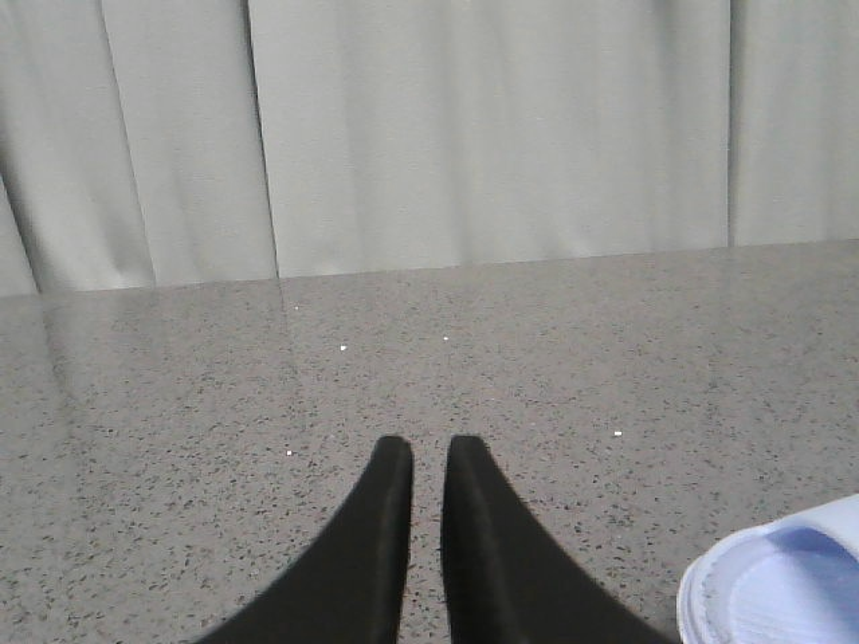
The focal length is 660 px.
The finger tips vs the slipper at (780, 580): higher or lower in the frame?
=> Higher
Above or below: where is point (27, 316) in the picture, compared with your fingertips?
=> Above
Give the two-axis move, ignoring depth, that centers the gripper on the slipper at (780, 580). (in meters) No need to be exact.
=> Right 0.11 m, then down 0.08 m
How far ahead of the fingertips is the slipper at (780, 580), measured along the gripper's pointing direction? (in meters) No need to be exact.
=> 0.06 m
